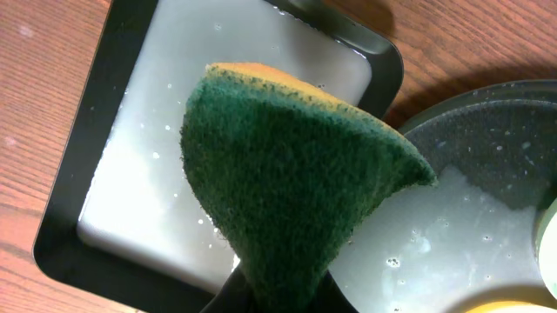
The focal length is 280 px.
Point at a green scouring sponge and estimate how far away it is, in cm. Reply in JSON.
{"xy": [297, 162], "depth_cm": 6.4}
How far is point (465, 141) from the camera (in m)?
0.238
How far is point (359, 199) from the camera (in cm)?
6.9
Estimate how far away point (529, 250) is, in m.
0.271
